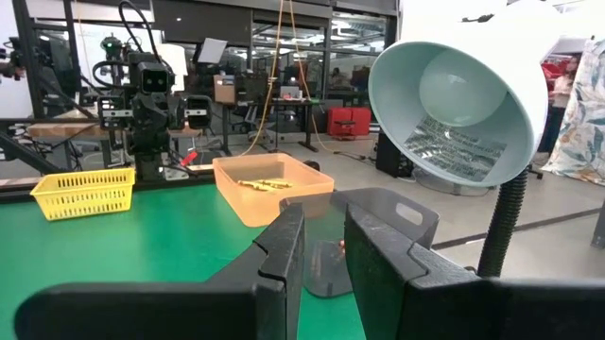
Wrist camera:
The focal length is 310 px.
- Measure the straight-line distance from the surface at x=87, y=242 to the surface at x=359, y=283. In millimetres, please. Tell me briefly.
- My estimate is 510mm.
- Estimate the real-world distance between the surface at x=599, y=83 and the surface at x=318, y=207. In millimetres, please. Tell me briefly.
- roughly 4984mm
- Between the surface at x=87, y=242 and the surface at x=392, y=244, which is at greater depth? Tell me briefly.
- The surface at x=87, y=242 is further.
- Estimate how far from the lens the surface at x=318, y=207 is. In millimetres, please. Tell me briefly.
- Roughly 474mm from the viewpoint.
